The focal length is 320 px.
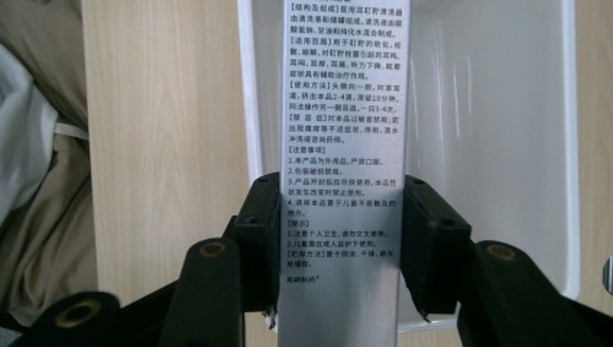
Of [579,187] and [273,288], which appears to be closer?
[273,288]

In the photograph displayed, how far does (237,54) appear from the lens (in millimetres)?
284

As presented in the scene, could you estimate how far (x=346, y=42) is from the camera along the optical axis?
8.7cm

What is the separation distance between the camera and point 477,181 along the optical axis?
29.4 cm

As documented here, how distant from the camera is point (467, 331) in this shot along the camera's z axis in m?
0.067

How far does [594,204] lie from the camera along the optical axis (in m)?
0.313

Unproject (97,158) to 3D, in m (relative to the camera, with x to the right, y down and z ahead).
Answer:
(-0.188, -0.013, 0.281)

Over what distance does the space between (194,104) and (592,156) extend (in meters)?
0.389

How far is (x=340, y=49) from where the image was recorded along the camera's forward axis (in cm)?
8.7

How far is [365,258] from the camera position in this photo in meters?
0.090

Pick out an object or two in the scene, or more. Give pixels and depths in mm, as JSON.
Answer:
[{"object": "carton", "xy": [344, 109], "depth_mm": 88}]

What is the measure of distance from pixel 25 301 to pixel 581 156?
63.7 centimetres

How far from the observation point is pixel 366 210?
3.55 inches

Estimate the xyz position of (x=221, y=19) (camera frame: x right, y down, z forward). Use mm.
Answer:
(-76, -139, 282)

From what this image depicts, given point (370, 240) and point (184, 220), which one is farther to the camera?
point (184, 220)

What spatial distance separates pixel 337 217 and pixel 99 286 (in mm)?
295

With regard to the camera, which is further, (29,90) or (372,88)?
(29,90)

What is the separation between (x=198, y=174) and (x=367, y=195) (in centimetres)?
22.9
